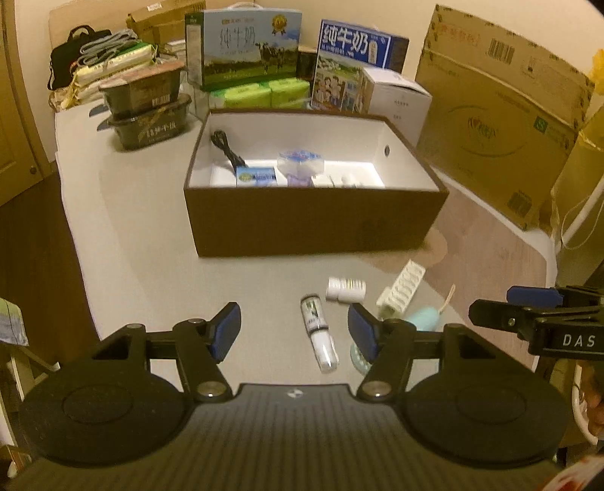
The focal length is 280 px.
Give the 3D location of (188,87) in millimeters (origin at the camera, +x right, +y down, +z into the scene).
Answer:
(-278, -396, 623)

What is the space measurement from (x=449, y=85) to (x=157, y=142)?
2.254 feet

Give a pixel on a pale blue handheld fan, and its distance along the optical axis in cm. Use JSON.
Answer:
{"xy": [425, 315], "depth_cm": 31.6}

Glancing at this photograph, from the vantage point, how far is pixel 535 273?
41.5cm

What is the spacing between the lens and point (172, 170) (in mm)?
507

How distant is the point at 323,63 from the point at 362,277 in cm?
61.3

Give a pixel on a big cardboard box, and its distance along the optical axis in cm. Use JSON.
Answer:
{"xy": [498, 113], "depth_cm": 43.5}

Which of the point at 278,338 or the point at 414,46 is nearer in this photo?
the point at 278,338

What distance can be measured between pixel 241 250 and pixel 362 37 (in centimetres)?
59.0

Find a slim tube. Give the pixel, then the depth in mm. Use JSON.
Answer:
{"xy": [319, 336], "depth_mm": 299}

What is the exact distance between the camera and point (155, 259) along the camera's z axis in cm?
36.6

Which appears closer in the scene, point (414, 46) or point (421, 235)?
point (421, 235)

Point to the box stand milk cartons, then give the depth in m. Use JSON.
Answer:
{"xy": [249, 49], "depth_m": 0.558}

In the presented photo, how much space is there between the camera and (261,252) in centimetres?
38.1

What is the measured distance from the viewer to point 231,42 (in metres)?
0.52

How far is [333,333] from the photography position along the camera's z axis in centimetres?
32.2

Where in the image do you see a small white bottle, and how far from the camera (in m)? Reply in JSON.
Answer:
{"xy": [345, 289], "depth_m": 0.337}

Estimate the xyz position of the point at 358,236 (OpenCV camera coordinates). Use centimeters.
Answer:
(8.7, -0.4, 38.4)

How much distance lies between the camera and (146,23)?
0.95 m

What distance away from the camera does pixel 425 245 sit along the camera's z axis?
439mm

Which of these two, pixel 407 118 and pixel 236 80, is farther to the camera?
pixel 236 80

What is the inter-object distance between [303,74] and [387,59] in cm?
28.9

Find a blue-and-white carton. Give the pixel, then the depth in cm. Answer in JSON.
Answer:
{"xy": [257, 176], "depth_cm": 44.4}
